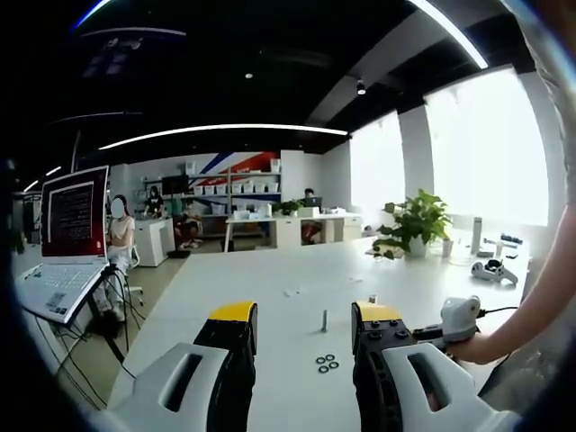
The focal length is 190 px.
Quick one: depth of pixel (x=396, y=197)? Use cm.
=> 289.5 cm.
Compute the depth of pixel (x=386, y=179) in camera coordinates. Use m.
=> 3.108 m.
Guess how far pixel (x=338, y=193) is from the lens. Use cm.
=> 469.7 cm.
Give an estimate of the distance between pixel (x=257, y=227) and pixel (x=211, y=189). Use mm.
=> 1570 mm.
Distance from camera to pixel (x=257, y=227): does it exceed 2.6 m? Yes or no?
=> Yes.
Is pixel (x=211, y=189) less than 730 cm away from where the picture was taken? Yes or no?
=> Yes.
